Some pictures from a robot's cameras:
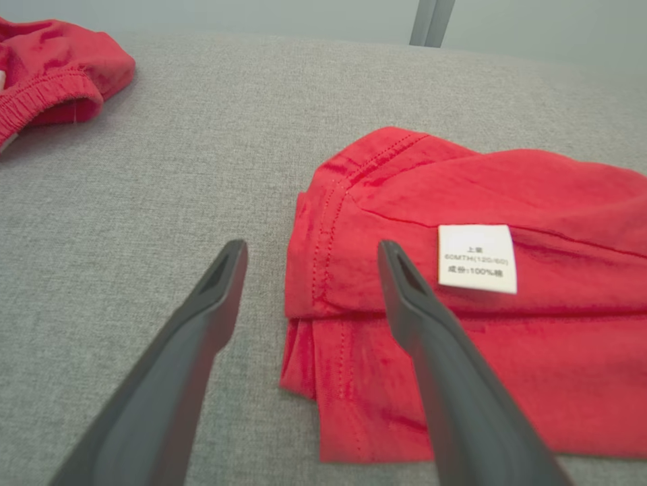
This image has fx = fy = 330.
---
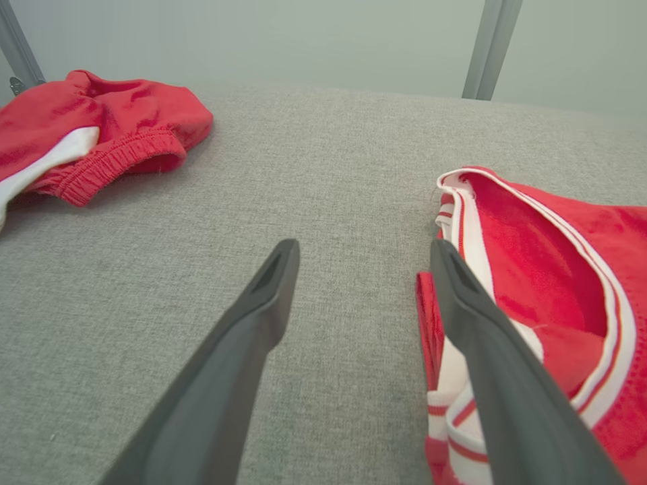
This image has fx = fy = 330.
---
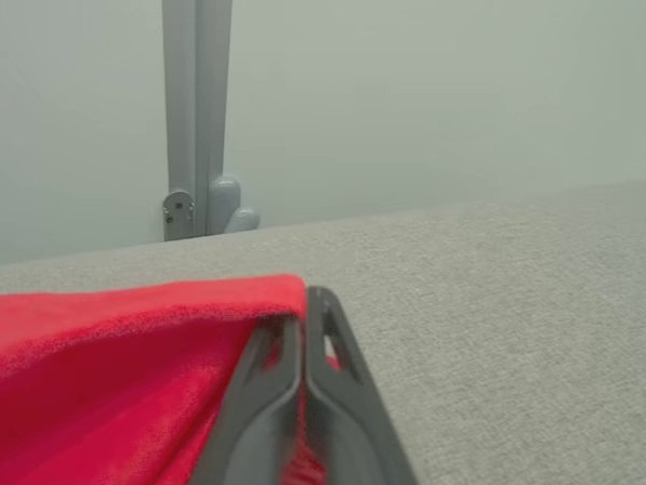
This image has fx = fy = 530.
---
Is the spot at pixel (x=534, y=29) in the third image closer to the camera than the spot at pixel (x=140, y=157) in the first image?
no
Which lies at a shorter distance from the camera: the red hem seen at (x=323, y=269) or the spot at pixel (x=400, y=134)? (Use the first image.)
the red hem seen at (x=323, y=269)
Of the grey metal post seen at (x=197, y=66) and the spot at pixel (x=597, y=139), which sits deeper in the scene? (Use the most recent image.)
the spot at pixel (x=597, y=139)
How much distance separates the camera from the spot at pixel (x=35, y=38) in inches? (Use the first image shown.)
7.8 inches
